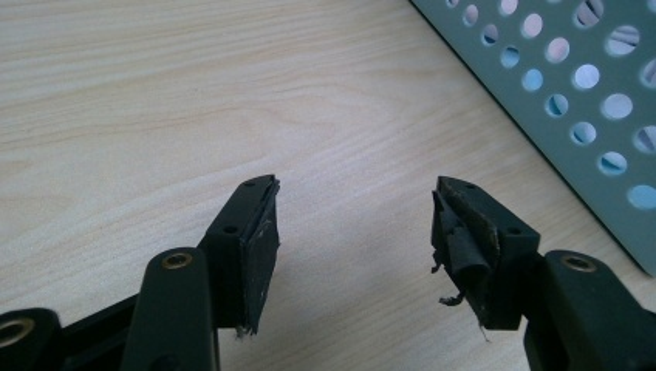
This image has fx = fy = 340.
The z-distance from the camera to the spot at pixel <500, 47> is 152 mm.
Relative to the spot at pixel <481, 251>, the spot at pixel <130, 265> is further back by 38 mm.
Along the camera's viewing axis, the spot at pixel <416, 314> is 116 mm out.
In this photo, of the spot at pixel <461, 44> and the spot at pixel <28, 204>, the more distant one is the spot at pixel <461, 44>.
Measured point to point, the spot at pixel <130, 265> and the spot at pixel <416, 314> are 99 mm apart.
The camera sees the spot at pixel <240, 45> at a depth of 168 mm.
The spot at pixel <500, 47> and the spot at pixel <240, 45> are 124 mm apart.
